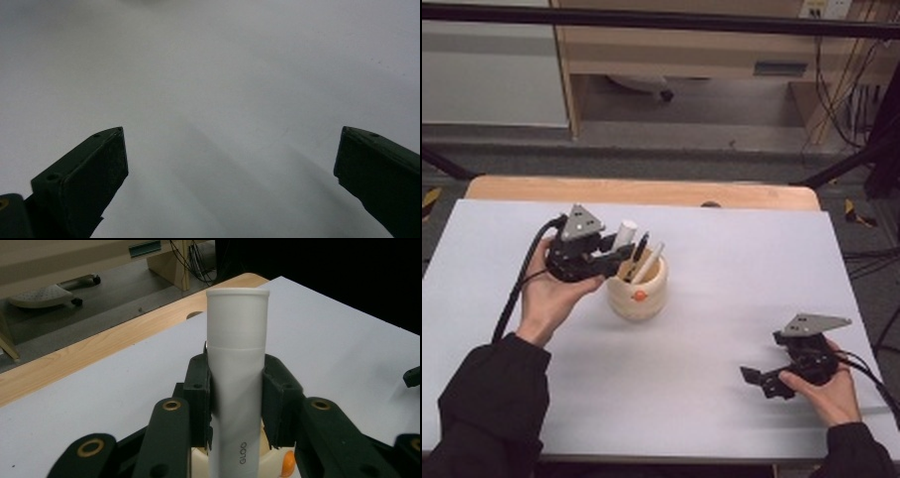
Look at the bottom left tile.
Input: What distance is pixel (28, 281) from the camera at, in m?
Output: 1.070 m.
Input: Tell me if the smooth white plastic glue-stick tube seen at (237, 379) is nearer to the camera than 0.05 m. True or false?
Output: False.
